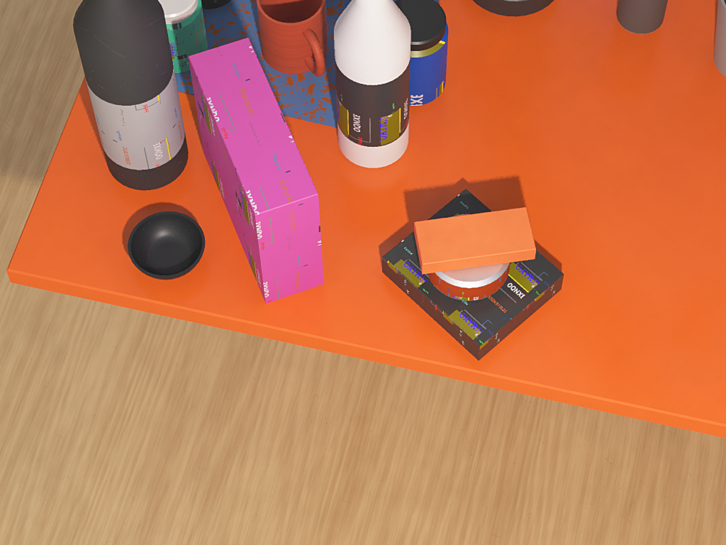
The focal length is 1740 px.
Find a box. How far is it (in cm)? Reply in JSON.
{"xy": [474, 240], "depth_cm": 171.2}
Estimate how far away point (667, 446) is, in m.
2.389
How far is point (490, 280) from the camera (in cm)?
171.6
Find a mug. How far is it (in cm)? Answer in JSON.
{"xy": [293, 38], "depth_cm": 186.7}
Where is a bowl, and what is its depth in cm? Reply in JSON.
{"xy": [166, 245], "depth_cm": 181.2}
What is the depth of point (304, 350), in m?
2.468
